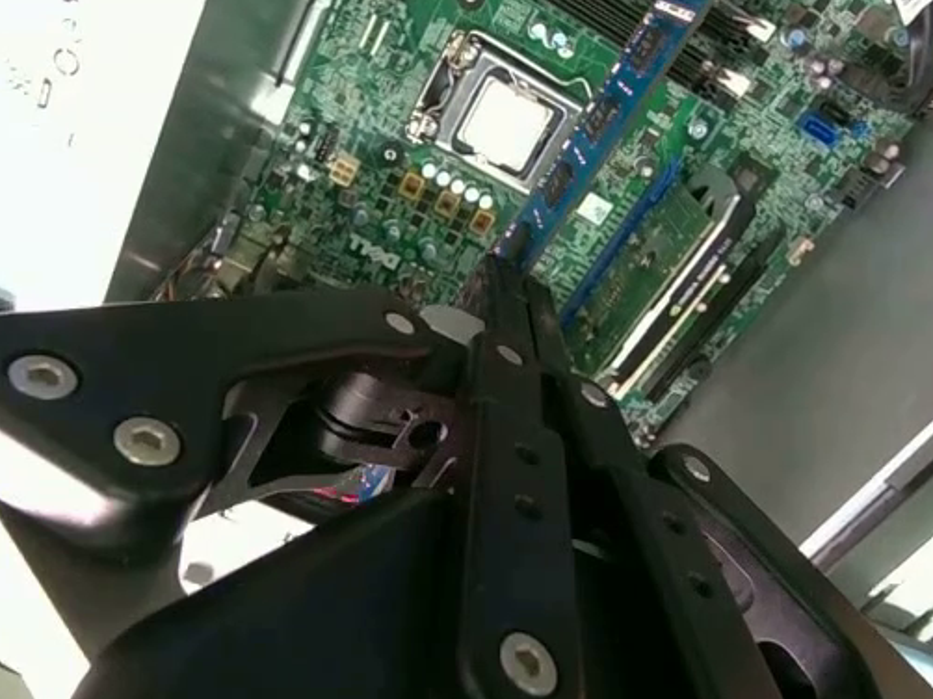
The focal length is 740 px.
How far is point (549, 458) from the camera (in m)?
0.098
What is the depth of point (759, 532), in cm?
11.5
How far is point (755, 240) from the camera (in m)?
0.348
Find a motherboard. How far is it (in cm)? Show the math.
Position in the image: (469, 45)
Edge pixels: (315, 42), (824, 230)
Span in pixels = sqrt((824 - 315)^2 + (230 - 42)^2) = 543 px
Physical span ≈ 24.7 cm
Depth = focal length * physical span / span in pixels = 740 * 24.7 / 543 = 33.7 cm
